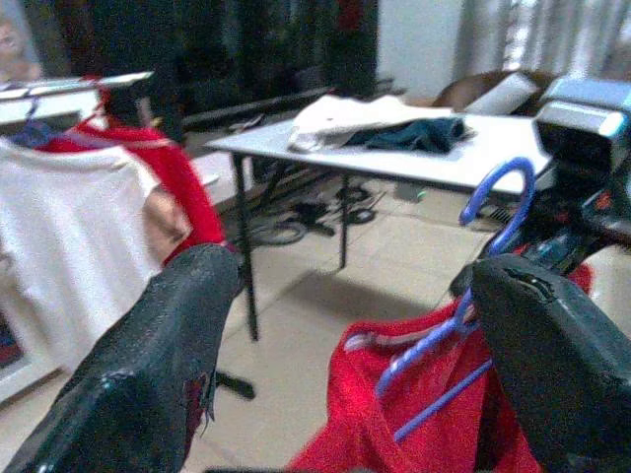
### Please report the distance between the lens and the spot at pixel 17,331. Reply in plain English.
From where the picture was taken, the spot at pixel 17,331 is about 1.020m away.

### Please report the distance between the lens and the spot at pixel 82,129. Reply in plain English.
From where the picture was taken, the spot at pixel 82,129 is about 0.790m away.

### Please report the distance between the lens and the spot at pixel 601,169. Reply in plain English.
From where the picture was taken, the spot at pixel 601,169 is about 0.217m away.

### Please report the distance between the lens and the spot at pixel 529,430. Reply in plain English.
From where the picture was taken, the spot at pixel 529,430 is about 0.078m away.

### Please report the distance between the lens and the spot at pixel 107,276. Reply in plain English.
From where the picture was taken, the spot at pixel 107,276 is about 0.843m away.

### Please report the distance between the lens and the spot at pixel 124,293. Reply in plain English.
From where the picture was taken, the spot at pixel 124,293 is about 0.867m away.

